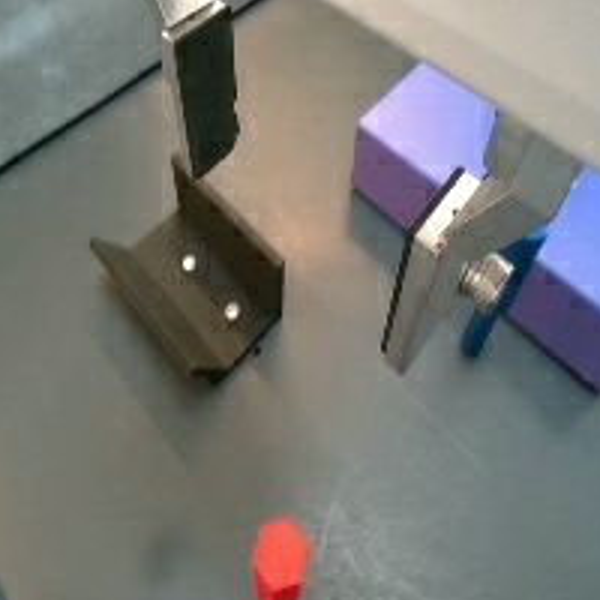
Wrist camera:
Need depth of the fixture at pixel (199, 286) from the camera. Use centimeters. Answer: 36.3 cm
What's the distance to point (19, 67) from the camera position? Use centimeters. Answer: 42.4 cm
How much distance separates the camera from point (580, 328)? Use centimeters. Answer: 32.5 cm
Between point (316, 37) and point (277, 577), which is further from where the shot was taken? Answer: point (316, 37)
Camera distance of point (10, 250)? Use centimeters. Answer: 37.8 cm
